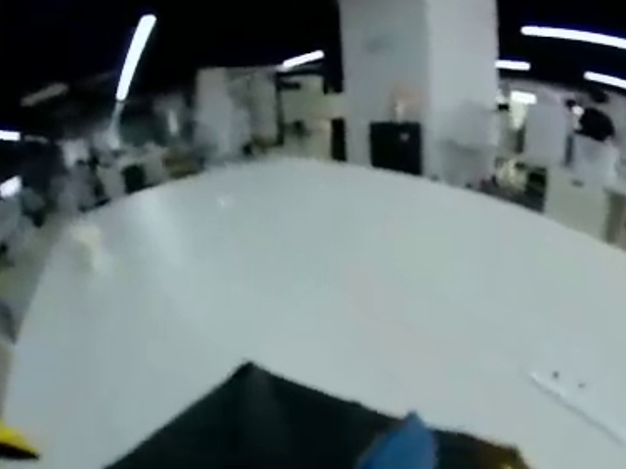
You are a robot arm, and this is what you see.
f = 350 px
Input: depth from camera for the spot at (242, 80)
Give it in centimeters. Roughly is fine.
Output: 565 cm
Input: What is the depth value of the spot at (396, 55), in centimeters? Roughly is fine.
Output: 252 cm
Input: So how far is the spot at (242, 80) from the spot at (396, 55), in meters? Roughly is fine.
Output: 3.84 m
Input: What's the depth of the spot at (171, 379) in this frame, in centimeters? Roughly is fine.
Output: 34 cm
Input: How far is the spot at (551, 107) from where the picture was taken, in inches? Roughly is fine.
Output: 69 in
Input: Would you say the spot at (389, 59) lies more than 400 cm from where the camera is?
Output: No
